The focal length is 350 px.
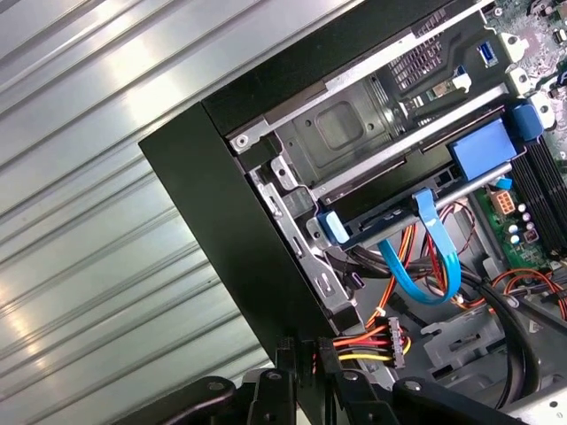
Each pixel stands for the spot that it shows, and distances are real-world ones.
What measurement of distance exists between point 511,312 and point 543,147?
14.7 cm

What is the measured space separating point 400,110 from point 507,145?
15.6 cm

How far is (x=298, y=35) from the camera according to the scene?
316 mm

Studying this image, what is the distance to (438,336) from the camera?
28.9 centimetres

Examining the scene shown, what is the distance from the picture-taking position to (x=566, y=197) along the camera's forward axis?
0.30 m

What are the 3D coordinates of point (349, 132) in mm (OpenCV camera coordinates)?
(61, -78, 322)

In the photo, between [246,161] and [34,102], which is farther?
[34,102]

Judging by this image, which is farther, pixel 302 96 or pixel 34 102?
pixel 34 102

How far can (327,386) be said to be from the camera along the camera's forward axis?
0.11 meters

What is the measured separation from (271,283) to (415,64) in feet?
0.63

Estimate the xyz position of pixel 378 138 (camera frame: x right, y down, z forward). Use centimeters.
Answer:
(8.7, -7.2, 32.0)

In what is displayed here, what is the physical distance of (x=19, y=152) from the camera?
0.34 m

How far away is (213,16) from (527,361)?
37.2 cm

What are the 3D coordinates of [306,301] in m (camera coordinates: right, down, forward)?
(0.011, 0.041, 0.169)

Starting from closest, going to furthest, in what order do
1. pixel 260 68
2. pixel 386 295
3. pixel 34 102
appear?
1. pixel 260 68
2. pixel 386 295
3. pixel 34 102

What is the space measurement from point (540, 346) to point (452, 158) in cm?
18.4

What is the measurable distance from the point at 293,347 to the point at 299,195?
0.07 meters

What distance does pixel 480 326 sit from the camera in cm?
28.6

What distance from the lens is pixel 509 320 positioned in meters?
0.27

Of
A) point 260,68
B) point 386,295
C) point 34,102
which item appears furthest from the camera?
point 34,102

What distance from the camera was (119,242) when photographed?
0.35 metres

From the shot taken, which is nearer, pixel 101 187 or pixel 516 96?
pixel 516 96

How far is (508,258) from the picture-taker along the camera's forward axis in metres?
0.32
